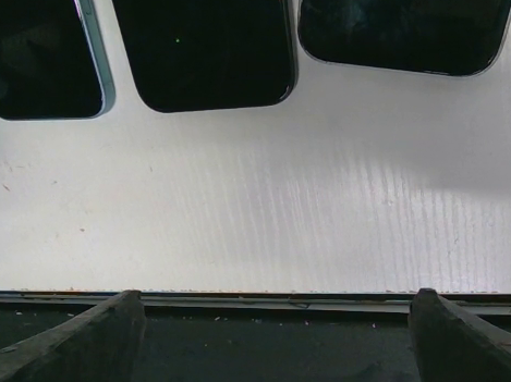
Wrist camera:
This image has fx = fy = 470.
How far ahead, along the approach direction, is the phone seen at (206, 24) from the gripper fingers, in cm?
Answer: 10 cm forward.
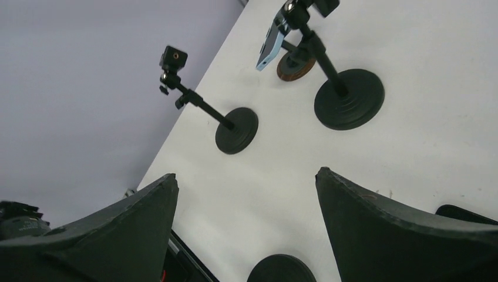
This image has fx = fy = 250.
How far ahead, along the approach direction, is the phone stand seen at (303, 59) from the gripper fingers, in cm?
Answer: 21 cm forward.
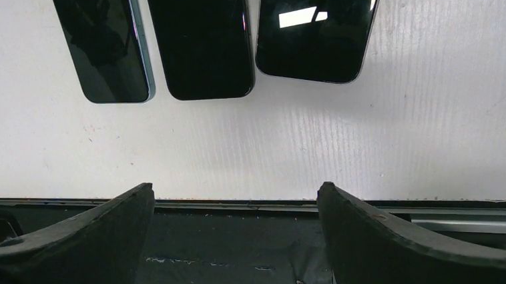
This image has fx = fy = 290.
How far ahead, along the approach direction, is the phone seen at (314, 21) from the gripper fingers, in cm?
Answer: 10 cm forward.
